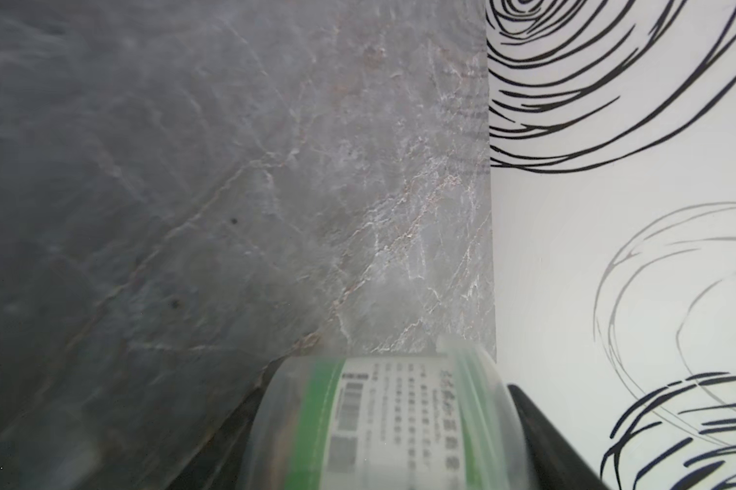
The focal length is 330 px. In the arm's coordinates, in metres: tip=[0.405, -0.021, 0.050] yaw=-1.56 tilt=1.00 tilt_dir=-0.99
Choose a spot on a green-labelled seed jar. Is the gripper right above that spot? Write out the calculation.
Green-labelled seed jar: pixel (382, 437)
Where the gripper would land: (295, 364)
Offset right in the image: about -0.023 m, after correcting for the viewing angle (in raw pixels, the point is right of the landing spot)
Offset up in the image: about 0.008 m, after correcting for the viewing angle (in raw pixels, the point is below the landing spot)
Image right, in the arm's axes = (cos(yaw), sin(yaw)) = (cos(-1.56), sin(-1.56)) = (0.011, -1.000)
Image up, in the arm's axes = (-sin(yaw), cos(yaw)) = (1.000, 0.011)
Move = offset right * image right + offset up * image up = -0.023 * (0.011, -1.000) + 0.008 * (1.000, 0.011) = (0.008, 0.023) m
New position = tip + move = (0.405, -0.021) + (0.008, 0.023) = (0.413, 0.002) m
Distance to move = sqrt(0.008^2 + 0.023^2) = 0.024 m
Lined up (within 0.02 m)? 0.024 >= 0.02, so no
